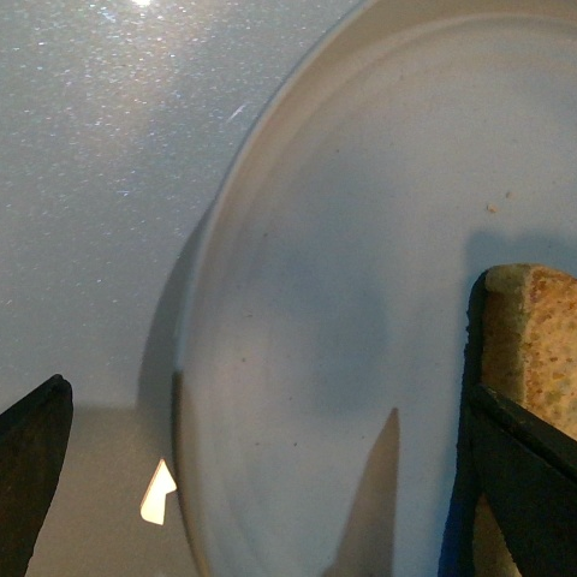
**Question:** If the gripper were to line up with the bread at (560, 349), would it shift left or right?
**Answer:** Right, that's it.

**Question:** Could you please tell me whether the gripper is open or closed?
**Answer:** The gripper is open.

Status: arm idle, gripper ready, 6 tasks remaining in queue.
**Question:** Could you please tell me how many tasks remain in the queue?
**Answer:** 6 tasks

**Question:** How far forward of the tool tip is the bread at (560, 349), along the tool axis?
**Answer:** Roughly 1.4 cm ahead of the tips.

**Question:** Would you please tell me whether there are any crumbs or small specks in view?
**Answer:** Yes, there are.

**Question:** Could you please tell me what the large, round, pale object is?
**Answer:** A plate

